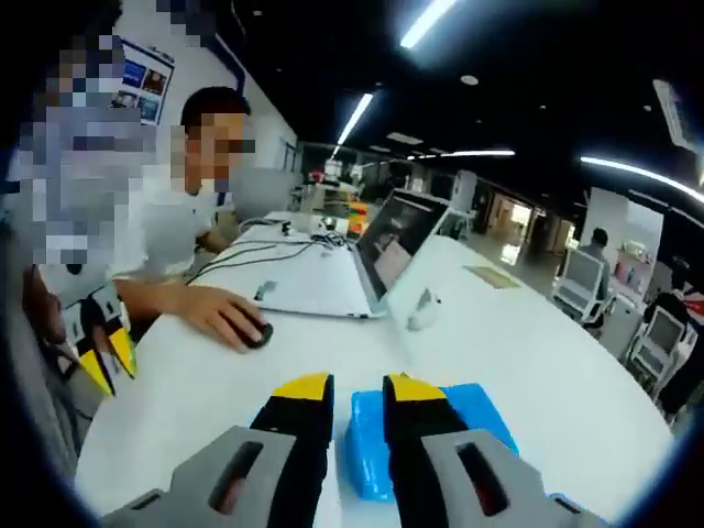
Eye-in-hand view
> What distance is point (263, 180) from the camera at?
174.0 centimeters
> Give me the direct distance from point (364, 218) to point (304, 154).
573.4 centimeters
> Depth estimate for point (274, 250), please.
67.5 centimeters
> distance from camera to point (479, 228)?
501.9 centimeters
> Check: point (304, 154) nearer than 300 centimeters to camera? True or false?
false
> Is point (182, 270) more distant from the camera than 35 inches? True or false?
false
